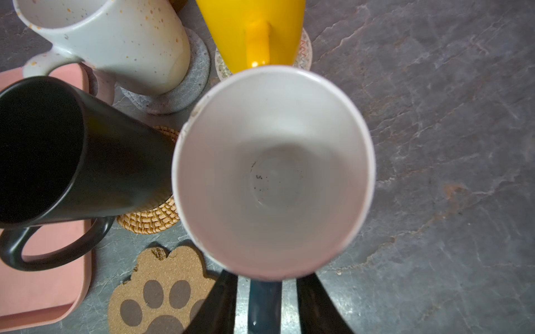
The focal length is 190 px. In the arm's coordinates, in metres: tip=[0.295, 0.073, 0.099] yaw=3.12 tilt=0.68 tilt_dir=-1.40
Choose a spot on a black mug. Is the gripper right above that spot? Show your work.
Black mug: at (86, 162)
Spot straight below the gripper: (262, 269)
Gap right in the picture: about -0.093 m
Gap up in the picture: about 0.050 m
Picture right, in the arm's axes = (cos(yaw), sin(yaw)) = (cos(3.12), sin(3.12)) = (-1.000, 0.022)
Picture up, in the arm's axes = (-sin(yaw), cos(yaw)) = (-0.022, -1.000)
Move = gap right * picture right + gap up * picture up = -0.093 * (-1.000, 0.022) + 0.050 * (-0.022, -1.000) = (0.092, -0.052) m
New position = tip + move = (0.295, 0.073) + (0.092, -0.052) = (0.387, 0.021) m
Length of the move = sqrt(0.092^2 + (-0.052)^2) = 0.106 m
Lined up (within 0.02 m)? 0.106 >= 0.02, so no
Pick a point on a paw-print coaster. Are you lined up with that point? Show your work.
Paw-print coaster: at (155, 303)
Spot straight below the gripper: (262, 269)
Gap right in the picture: about -0.115 m
Gap up in the picture: about -0.057 m
Picture right, in the arm's axes = (cos(yaw), sin(yaw)) = (cos(3.12), sin(3.12)) = (-1.000, 0.022)
Picture up, in the arm's axes = (-sin(yaw), cos(yaw)) = (-0.022, -1.000)
Move = gap right * picture right + gap up * picture up = -0.115 * (-1.000, 0.022) + (-0.057) * (-0.022, -1.000) = (0.116, 0.054) m
New position = tip + move = (0.295, 0.073) + (0.116, 0.054) = (0.411, 0.127) m
Length of the move = sqrt(0.116^2 + 0.054^2) = 0.128 m
Lined up (within 0.02 m)? 0.128 >= 0.02, so no
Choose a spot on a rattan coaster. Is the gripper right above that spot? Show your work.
Rattan coaster: at (149, 221)
Spot straight below the gripper: (262, 269)
Gap right in the picture: about -0.128 m
Gap up in the picture: about 0.012 m
Picture right, in the arm's axes = (cos(yaw), sin(yaw)) = (cos(3.12), sin(3.12)) = (-1.000, 0.022)
Picture up, in the arm's axes = (-sin(yaw), cos(yaw)) = (-0.022, -1.000)
Move = gap right * picture right + gap up * picture up = -0.128 * (-1.000, 0.022) + 0.012 * (-0.022, -1.000) = (0.128, -0.015) m
New position = tip + move = (0.295, 0.073) + (0.128, -0.015) = (0.423, 0.058) m
Length of the move = sqrt(0.128^2 + (-0.015)^2) = 0.129 m
Lined up (within 0.02 m)? 0.129 >= 0.02, so no
